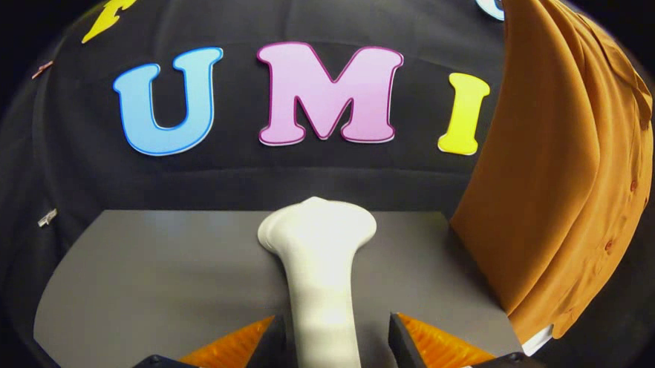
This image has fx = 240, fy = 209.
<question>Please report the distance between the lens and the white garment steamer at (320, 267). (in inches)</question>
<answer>Somewhere near 6.8 in.</answer>
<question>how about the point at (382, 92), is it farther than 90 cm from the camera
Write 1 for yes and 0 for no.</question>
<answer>0</answer>
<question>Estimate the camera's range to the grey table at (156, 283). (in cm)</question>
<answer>It's about 18.4 cm away.</answer>
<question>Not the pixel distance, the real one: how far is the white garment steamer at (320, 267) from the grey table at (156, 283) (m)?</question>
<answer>About 0.177 m apart.</answer>
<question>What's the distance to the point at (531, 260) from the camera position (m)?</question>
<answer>I'd say 0.133 m.</answer>
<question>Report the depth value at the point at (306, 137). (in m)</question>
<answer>The depth is 0.667 m.</answer>
